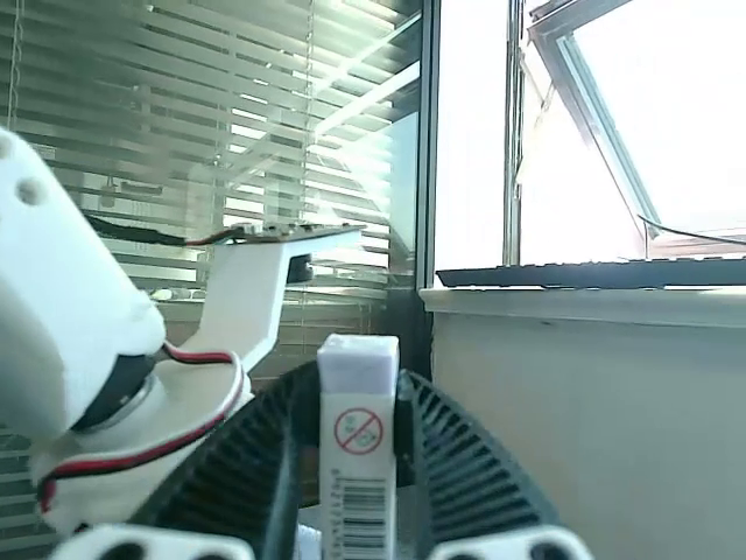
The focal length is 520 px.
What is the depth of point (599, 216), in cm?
93.1
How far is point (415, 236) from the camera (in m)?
0.744
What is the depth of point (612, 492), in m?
0.492
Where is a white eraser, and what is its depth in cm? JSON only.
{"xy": [358, 448], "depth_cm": 11.6}
